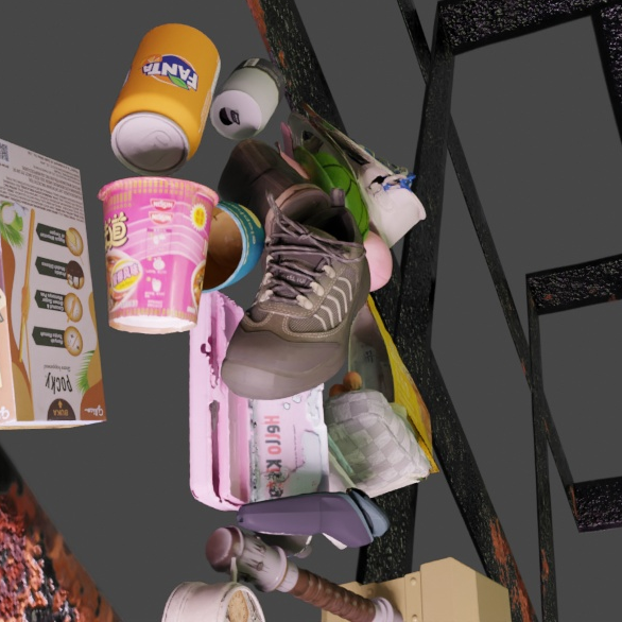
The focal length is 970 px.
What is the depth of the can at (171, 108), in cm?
87.2
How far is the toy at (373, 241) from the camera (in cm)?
112.4
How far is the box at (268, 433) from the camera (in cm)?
90.9
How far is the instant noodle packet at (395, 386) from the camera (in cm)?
134.5
